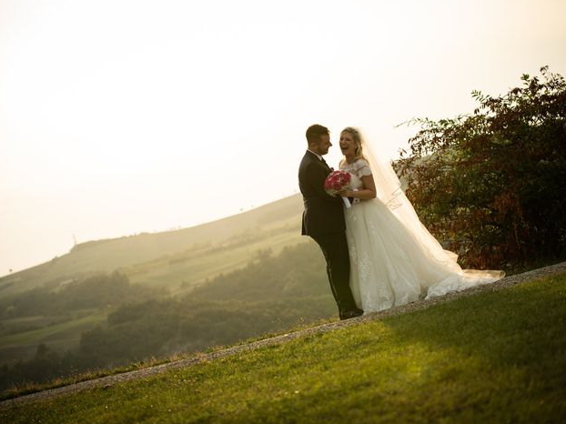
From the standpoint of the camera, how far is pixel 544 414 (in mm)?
3820

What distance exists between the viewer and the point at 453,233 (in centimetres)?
1180

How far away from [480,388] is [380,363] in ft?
4.25

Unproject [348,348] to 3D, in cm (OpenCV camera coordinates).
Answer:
(81, 168, 648)

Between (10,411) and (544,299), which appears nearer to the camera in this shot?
(544,299)

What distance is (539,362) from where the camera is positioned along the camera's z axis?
15.1ft

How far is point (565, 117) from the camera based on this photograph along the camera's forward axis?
10759 millimetres

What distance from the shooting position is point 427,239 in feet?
32.0

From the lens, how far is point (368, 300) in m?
9.22

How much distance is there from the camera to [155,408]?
5.96m

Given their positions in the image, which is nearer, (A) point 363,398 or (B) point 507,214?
(A) point 363,398

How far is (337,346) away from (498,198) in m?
5.49

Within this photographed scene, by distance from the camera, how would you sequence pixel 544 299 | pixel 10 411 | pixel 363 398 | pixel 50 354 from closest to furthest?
pixel 363 398
pixel 544 299
pixel 10 411
pixel 50 354

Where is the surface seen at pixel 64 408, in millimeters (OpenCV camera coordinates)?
(-3014, 2714, 7278)

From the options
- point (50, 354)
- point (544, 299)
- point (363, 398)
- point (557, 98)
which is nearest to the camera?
point (363, 398)

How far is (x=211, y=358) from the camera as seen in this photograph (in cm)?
865

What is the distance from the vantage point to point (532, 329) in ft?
17.8

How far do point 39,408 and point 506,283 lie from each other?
7241mm

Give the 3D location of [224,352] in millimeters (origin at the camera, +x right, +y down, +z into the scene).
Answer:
(-1013, 2428, 9130)

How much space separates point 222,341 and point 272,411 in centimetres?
6239

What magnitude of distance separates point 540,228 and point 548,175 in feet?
4.06

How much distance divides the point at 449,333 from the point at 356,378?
55.5 inches

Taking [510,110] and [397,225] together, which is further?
[510,110]
